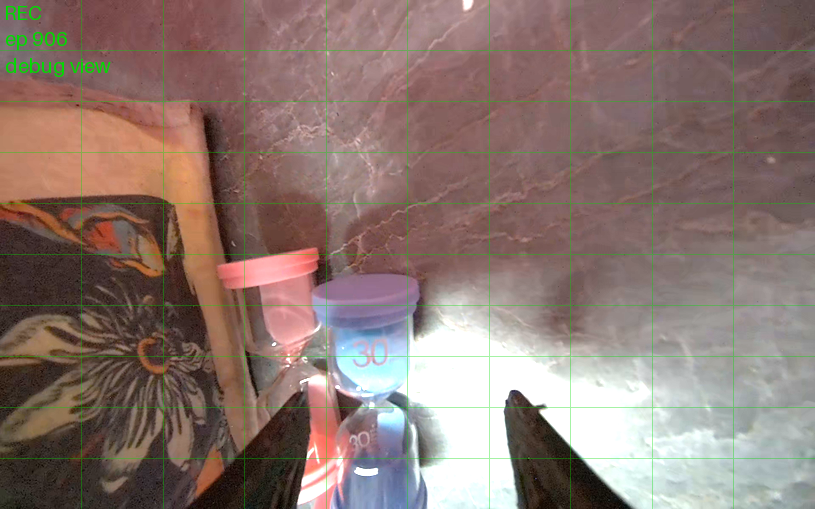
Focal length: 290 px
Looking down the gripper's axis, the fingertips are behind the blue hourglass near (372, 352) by 1.6 cm.
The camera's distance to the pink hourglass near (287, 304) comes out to 13.0 cm.
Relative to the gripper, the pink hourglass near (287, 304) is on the left.
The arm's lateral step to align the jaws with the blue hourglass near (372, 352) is 1.2 cm left.
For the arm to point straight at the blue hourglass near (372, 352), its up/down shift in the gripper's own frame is 0.9 cm up.
